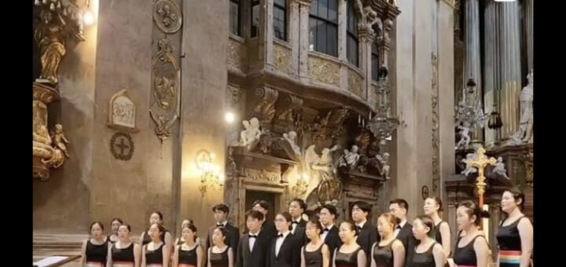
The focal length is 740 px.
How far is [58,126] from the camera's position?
32.0 feet

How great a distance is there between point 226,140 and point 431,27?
388 inches

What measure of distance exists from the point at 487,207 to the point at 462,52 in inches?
270

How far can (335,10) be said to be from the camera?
15.4m

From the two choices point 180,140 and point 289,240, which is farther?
point 180,140

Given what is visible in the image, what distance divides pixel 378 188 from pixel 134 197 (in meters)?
8.17

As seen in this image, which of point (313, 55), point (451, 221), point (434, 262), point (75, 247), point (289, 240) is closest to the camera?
point (434, 262)

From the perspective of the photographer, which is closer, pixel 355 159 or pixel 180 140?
pixel 180 140

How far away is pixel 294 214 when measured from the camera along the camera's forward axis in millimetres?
9000

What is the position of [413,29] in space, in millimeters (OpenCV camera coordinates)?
(3395, -2701, 19188)

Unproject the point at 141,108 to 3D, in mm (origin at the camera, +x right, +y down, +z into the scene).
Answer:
(-2107, -370, 11047)

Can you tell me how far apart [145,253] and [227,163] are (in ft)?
14.9

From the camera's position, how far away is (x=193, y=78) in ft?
39.4

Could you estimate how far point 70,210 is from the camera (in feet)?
32.6

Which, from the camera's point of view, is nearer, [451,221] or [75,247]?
[75,247]

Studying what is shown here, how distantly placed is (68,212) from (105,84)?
1.86 m

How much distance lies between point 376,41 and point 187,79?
23.1 feet

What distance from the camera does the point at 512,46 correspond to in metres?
23.4

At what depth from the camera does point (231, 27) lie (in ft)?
44.4

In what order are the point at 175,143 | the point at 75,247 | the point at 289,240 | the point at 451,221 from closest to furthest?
the point at 289,240, the point at 75,247, the point at 175,143, the point at 451,221

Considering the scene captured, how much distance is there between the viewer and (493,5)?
23938mm

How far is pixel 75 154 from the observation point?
32.9 feet

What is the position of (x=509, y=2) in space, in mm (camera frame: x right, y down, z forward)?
(7255, -4202, 23750)
